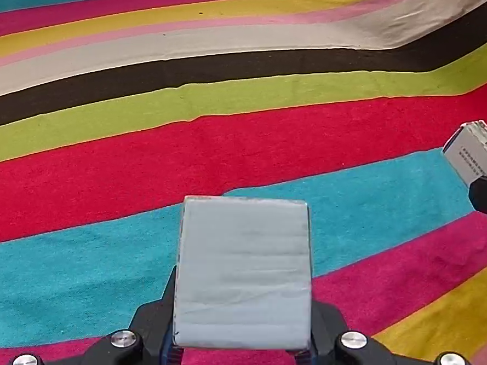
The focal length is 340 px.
How wide is the plain grey box at pixel (242, 283), so I know how far to open the claw? In centimetres, please. Answer in JSON. -> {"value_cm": 3.2}
Looking at this photo, what's the depth of the plain grey box at pixel (242, 283)? In centimetres, please. Answer in JSON. -> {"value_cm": 7.8}
